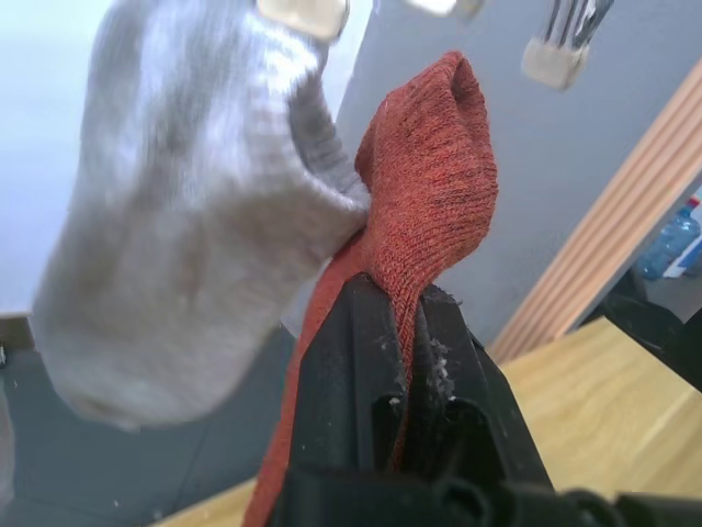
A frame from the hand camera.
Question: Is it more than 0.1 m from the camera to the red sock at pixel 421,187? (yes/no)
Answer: no

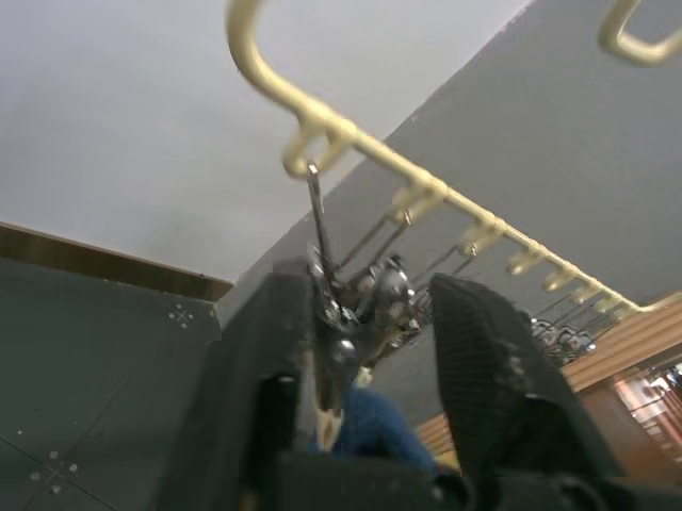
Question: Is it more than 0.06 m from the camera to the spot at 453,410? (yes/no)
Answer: yes

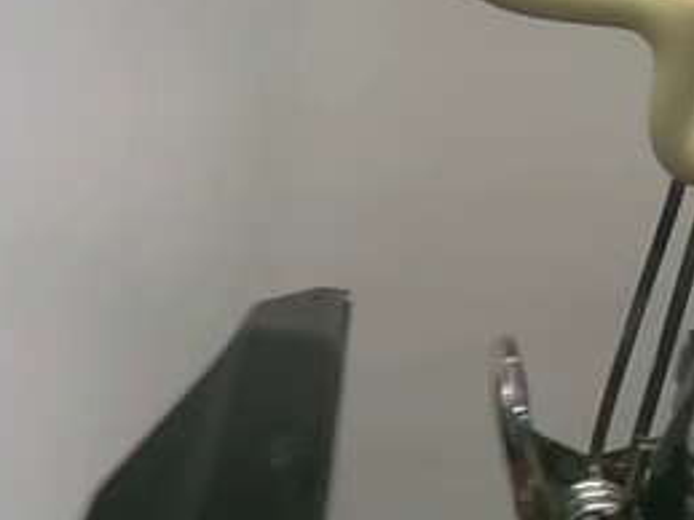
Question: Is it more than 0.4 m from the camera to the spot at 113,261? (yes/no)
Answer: yes

